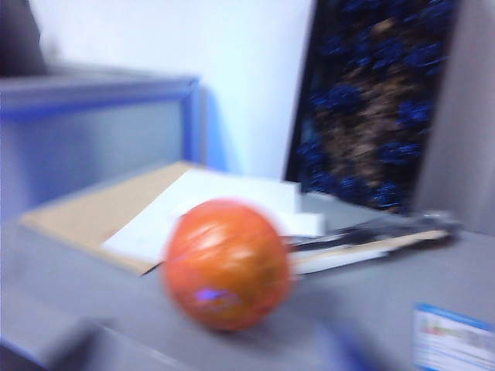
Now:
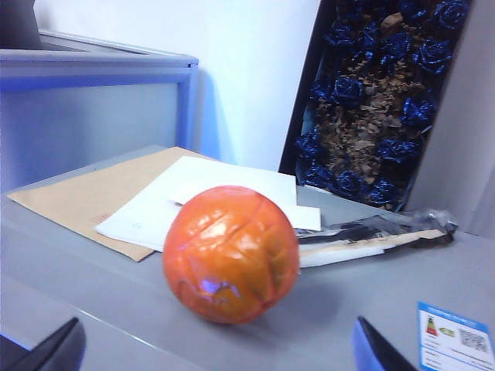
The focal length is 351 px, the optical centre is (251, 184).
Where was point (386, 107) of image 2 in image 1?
[382, 112]
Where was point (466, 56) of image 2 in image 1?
[460, 56]
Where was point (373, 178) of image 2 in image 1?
[376, 182]
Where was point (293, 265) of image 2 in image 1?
[283, 272]
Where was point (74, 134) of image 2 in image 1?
[83, 156]
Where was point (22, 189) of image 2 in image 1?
[34, 211]
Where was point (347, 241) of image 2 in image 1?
[347, 246]
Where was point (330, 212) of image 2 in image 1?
[332, 218]
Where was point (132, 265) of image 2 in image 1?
[138, 278]
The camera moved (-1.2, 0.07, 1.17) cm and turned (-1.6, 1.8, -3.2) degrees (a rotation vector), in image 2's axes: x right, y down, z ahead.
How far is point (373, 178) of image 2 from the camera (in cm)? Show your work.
In image 1: (376, 182)
Lens distortion: small
Without the rotation = (376, 182) rotated by (1.6, -1.8, 3.2) degrees = (364, 179)
Shift in x = 364 - 373 = -9 px, too small to triangulate
Depth by eye ~ 54.9 cm
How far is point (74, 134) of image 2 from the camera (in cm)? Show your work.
In image 1: (83, 156)
Lens distortion: small
Without the rotation = (83, 156) rotated by (1.6, -1.8, 3.2) degrees = (71, 136)
Shift in x = 71 - 74 = -3 px, too small to triangulate
Depth by eye ~ 56.3 cm
